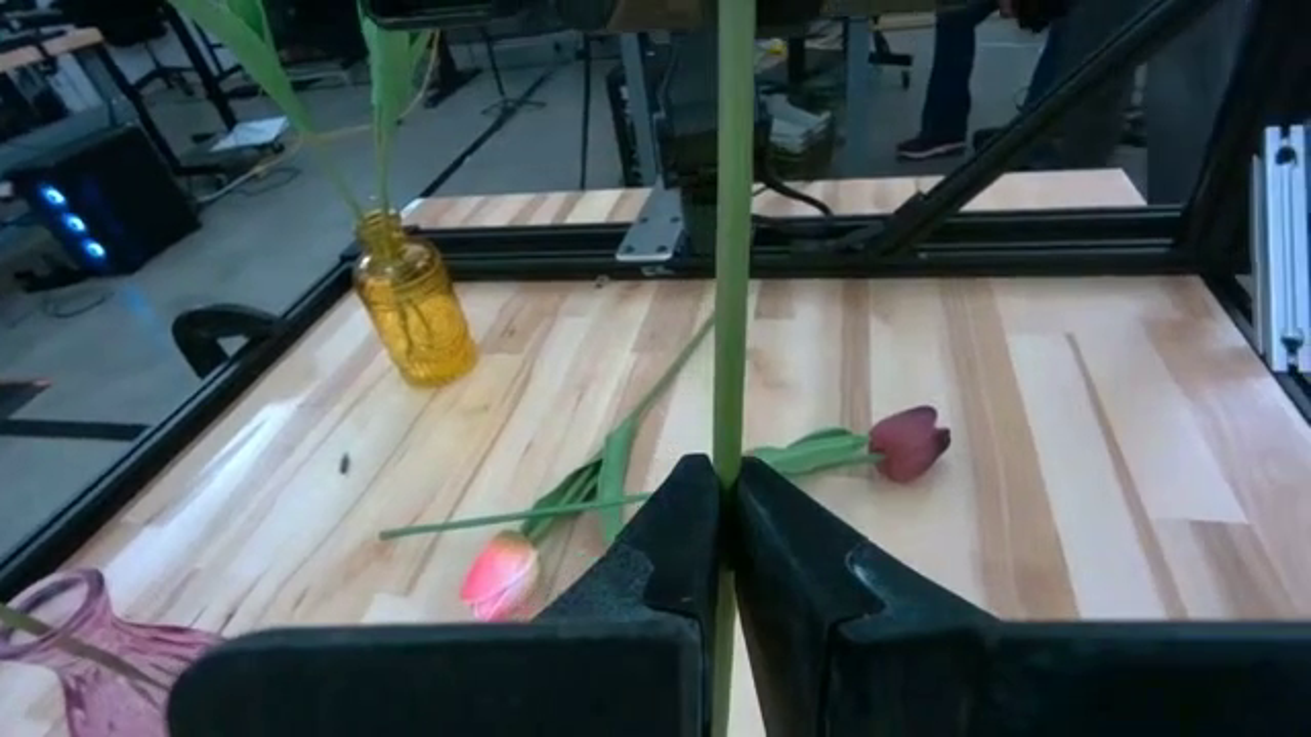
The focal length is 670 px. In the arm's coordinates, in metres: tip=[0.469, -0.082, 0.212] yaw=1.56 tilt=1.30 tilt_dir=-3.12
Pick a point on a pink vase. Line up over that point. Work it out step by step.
Pink vase: pixel (111, 703)
Spot straight below the gripper: below the picture
Error right in the picture ≈ -0.248 m
Error up in the picture ≈ 0.057 m
Picture right, in the arm's axes = (cos(yaw), sin(yaw)) = (cos(1.56), sin(1.56)) = (0.011, 1.000)
Picture up, in the arm's axes = (-sin(yaw), cos(yaw)) = (-1.000, 0.011)
Move = error right · picture right + error up · picture up = -0.248 · (0.011, 1.000) + 0.057 · (-1.000, 0.011) = (-0.060, -0.247) m
Target = tip + move = (0.469, -0.082) + (-0.060, -0.247) = (0.409, -0.329) m
Length of the move = √((-0.060)² + (-0.247)²) = 0.254 m
Lined up to begin with (within 0.02 m)? 0.254 ≥ 0.02, so no
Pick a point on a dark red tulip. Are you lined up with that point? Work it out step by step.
Dark red tulip: pixel (908, 439)
Spot straight below the gripper: below the picture
Error right in the picture ≈ 0.105 m
Error up in the picture ≈ 0.196 m
Picture right, in the arm's axes = (cos(yaw), sin(yaw)) = (cos(1.56), sin(1.56)) = (0.011, 1.000)
Picture up, in the arm's axes = (-sin(yaw), cos(yaw)) = (-1.000, 0.011)
Move = error right · picture right + error up · picture up = 0.105 · (0.011, 1.000) + 0.196 · (-1.000, 0.011) = (-0.195, 0.107) m
Target = tip + move = (0.469, -0.082) + (-0.195, 0.107) = (0.274, 0.025) m
Length of the move = √((-0.195)² + 0.107²) = 0.222 m
Lined up (within 0.02 m)? 0.222 ≥ 0.02, so no
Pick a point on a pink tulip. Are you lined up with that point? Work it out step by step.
Pink tulip: pixel (498, 582)
Spot straight below the gripper: below the picture
Error right in the picture ≈ -0.113 m
Error up in the picture ≈ 0.129 m
Picture right, in the arm's axes = (cos(yaw), sin(yaw)) = (cos(1.56), sin(1.56)) = (0.011, 1.000)
Picture up, in the arm's axes = (-sin(yaw), cos(yaw)) = (-1.000, 0.011)
Move = error right · picture right + error up · picture up = -0.113 · (0.011, 1.000) + 0.129 · (-1.000, 0.011) = (-0.130, -0.112) m
Target = tip + move = (0.469, -0.082) + (-0.130, -0.112) = (0.339, -0.194) m
Length of the move = √((-0.130)² + (-0.112)²) = 0.172 m
Lined up (within 0.02 m)? 0.172 ≥ 0.02, so no
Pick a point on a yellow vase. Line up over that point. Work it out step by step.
Yellow vase: pixel (402, 279)
Spot straight below the gripper: below the picture
Error right in the picture ≈ -0.209 m
Error up in the picture ≈ 0.338 m
Picture right, in the arm's axes = (cos(yaw), sin(yaw)) = (cos(1.56), sin(1.56)) = (0.011, 1.000)
Picture up, in the arm's axes = (-sin(yaw), cos(yaw)) = (-1.000, 0.011)
Move = error right · picture right + error up · picture up = -0.209 · (0.011, 1.000) + 0.338 · (-1.000, 0.011) = (-0.340, -0.205) m
Target = tip + move = (0.469, -0.082) + (-0.340, -0.205) = (0.129, -0.287) m
Length of the move = √((-0.340)² + (-0.205)²) = 0.397 m
Lined up to begin with (within 0.02 m)? 0.397 ≥ 0.02, so no
